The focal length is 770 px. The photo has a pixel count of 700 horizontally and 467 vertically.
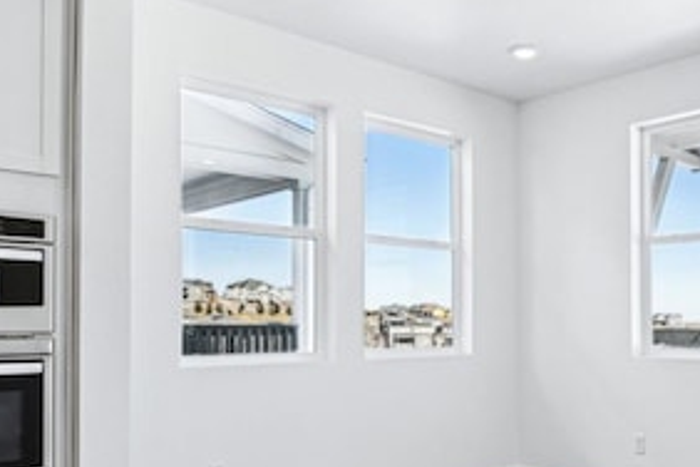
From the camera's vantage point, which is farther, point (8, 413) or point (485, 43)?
point (485, 43)

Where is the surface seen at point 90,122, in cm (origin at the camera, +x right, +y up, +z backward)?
(-90, 37, -320)

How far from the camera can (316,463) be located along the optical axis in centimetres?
442

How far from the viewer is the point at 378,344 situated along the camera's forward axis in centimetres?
487

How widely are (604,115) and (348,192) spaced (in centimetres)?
175

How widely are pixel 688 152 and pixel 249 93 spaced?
2.60 metres

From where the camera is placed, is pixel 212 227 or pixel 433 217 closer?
pixel 212 227

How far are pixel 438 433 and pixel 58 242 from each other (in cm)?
271

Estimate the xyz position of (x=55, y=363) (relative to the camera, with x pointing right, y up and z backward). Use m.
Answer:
(-1.03, -0.49, -3.07)

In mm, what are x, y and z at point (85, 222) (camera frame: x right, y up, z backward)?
(-926, 15, -3150)

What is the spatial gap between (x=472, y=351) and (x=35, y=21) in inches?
124

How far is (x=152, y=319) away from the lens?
4029 mm

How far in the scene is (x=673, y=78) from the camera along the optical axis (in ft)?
14.9

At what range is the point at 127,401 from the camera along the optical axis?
10.4ft

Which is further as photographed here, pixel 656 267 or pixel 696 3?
pixel 656 267

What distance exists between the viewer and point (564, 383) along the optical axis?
5033 millimetres

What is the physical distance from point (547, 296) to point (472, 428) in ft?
3.46

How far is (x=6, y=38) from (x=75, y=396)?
127cm

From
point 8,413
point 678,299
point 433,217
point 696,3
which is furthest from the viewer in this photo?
point 433,217

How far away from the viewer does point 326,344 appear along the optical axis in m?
4.57

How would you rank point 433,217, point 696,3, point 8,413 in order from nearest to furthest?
point 8,413
point 696,3
point 433,217

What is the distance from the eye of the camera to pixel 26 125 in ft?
10.2

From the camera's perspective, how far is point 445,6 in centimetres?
406
